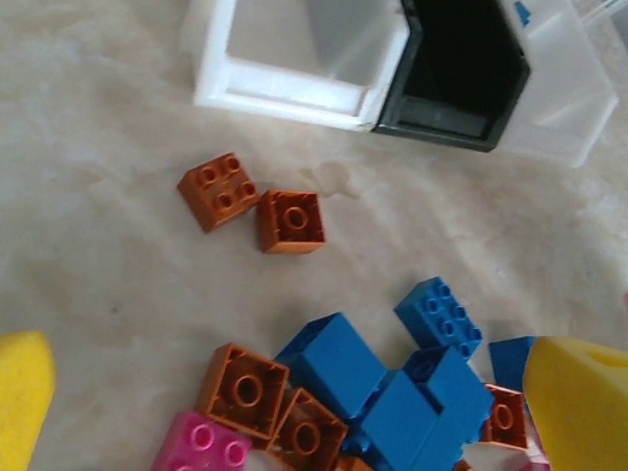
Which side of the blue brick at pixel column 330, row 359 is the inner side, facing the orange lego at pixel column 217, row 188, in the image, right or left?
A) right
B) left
B)
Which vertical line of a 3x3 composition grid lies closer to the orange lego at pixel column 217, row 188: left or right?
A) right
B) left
B)
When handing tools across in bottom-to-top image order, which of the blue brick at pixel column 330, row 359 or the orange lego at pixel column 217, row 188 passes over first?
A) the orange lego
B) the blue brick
B)
